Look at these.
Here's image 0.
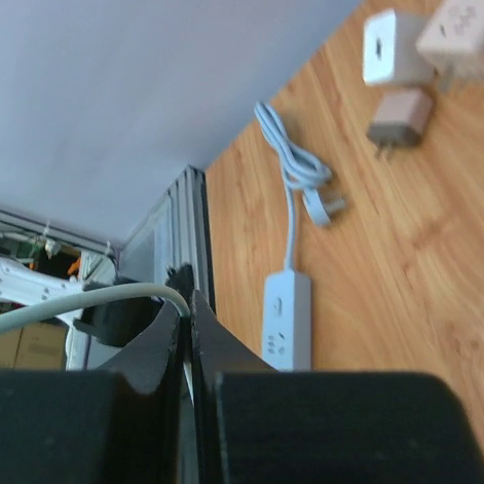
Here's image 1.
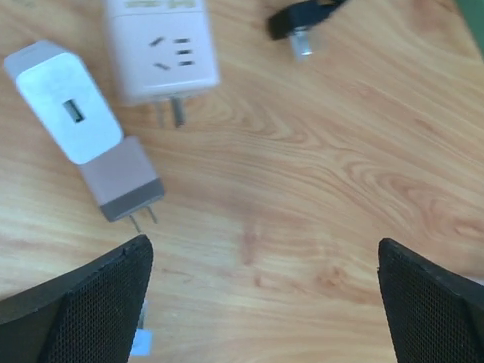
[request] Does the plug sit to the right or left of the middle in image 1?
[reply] left
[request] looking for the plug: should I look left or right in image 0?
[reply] right
